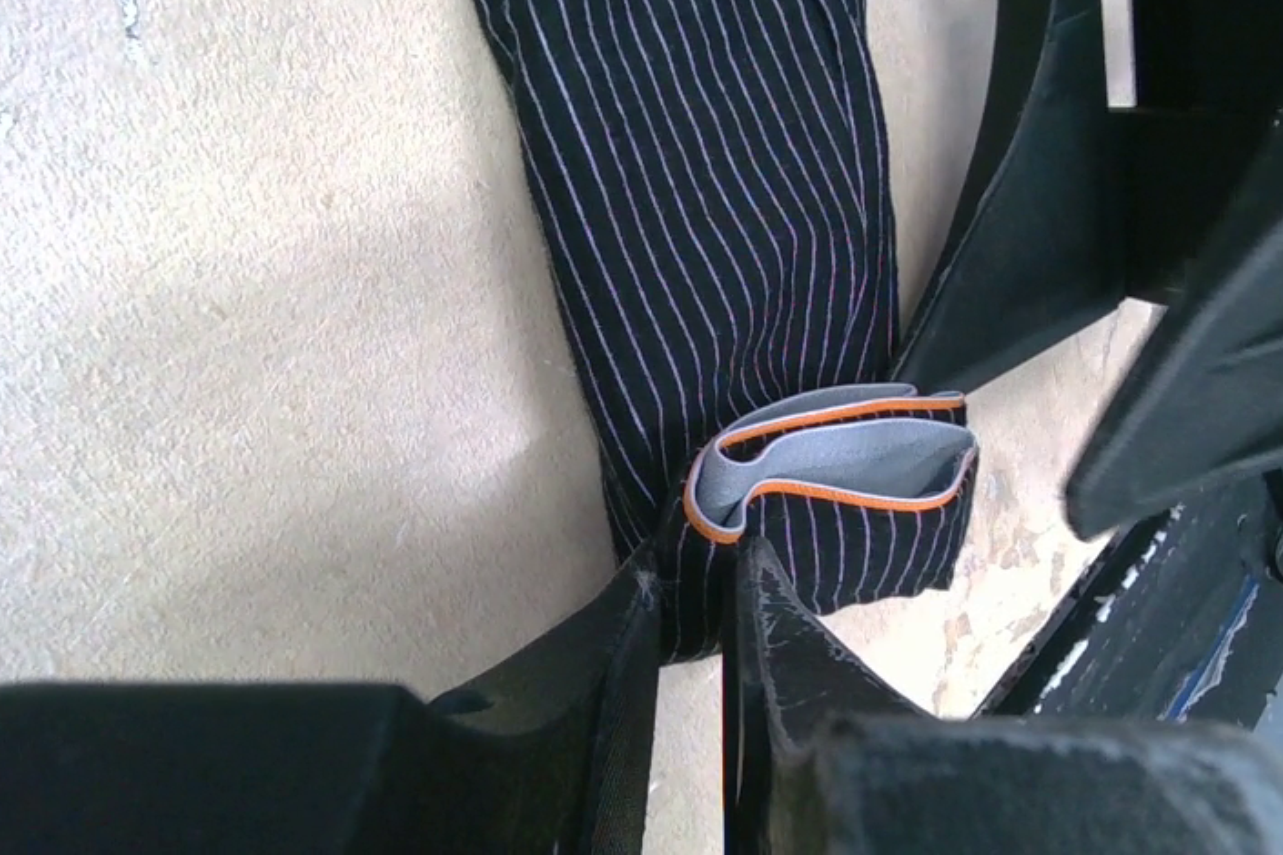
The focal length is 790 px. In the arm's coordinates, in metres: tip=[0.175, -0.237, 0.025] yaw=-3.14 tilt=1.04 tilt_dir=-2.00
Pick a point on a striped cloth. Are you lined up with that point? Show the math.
Striped cloth: at (694, 91)
Spot straight below the gripper: (661, 550)
Offset right in the picture ≈ 0.001 m
Offset up in the picture ≈ 0.096 m
Picture right, in the arm's axes = (cos(yaw), sin(yaw)) = (cos(-3.14), sin(-3.14)) = (-1.000, -0.002)
Picture up, in the arm's axes = (-sin(yaw), cos(yaw)) = (0.002, -1.000)
Move = offset right · picture right + offset up · picture up = 0.001 · (-1.000, -0.002) + 0.096 · (0.002, -1.000) = (-0.001, -0.096) m
New position = tip + move = (0.175, -0.237) + (-0.001, -0.096) = (0.174, -0.333) m
Distance to move = √((-0.001)² + (-0.096)²) = 0.096 m
Lined up (within 0.02 m)? 0.096 ≥ 0.02, so no
